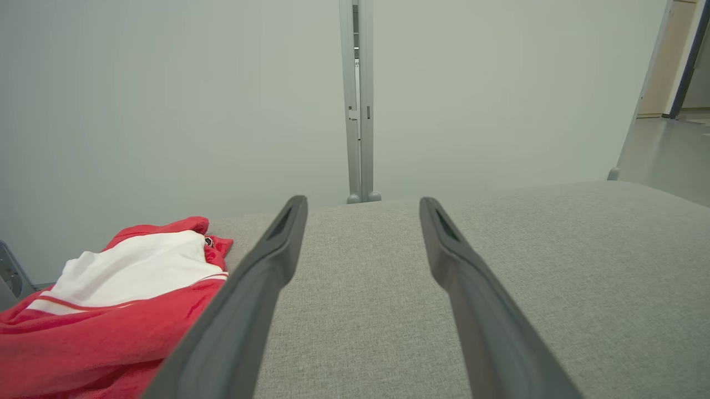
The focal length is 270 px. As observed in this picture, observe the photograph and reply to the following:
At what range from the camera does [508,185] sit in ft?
3.01

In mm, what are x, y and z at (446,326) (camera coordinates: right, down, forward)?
(86, 126, 250)

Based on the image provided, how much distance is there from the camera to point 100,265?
10.00 inches

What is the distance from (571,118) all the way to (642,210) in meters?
0.54

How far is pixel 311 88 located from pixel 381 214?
1.365 feet

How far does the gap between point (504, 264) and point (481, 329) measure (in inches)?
11.88

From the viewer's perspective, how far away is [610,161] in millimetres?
953

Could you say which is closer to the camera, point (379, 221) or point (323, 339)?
point (323, 339)

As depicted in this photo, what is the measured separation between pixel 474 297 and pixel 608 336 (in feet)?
0.91

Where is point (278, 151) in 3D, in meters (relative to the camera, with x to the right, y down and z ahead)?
(-0.209, -0.110, 0.744)

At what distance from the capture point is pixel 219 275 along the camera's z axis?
0.817ft

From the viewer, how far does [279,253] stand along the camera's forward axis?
78 mm

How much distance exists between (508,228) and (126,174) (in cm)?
88.9

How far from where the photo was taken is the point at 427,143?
0.81 metres

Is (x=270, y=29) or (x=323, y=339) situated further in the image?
(x=270, y=29)

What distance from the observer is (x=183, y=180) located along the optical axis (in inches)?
28.83

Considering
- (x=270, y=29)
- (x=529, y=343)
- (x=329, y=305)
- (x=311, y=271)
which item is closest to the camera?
(x=529, y=343)

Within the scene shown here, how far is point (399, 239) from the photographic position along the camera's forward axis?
374 mm

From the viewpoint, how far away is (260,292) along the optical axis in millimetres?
68

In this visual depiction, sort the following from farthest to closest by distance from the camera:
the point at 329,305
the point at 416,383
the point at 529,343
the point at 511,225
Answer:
the point at 511,225 > the point at 329,305 > the point at 416,383 > the point at 529,343

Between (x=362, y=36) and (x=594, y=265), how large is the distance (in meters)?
0.65

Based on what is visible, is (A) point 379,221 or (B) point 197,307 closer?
(B) point 197,307

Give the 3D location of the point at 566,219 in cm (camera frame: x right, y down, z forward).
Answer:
(32.6, 4.4, 40.8)
